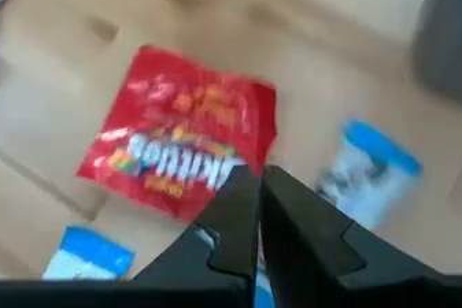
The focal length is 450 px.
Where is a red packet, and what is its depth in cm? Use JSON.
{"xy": [188, 129], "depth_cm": 20.3}
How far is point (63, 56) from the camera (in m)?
0.232
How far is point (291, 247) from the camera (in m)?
0.076
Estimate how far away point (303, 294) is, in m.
0.070
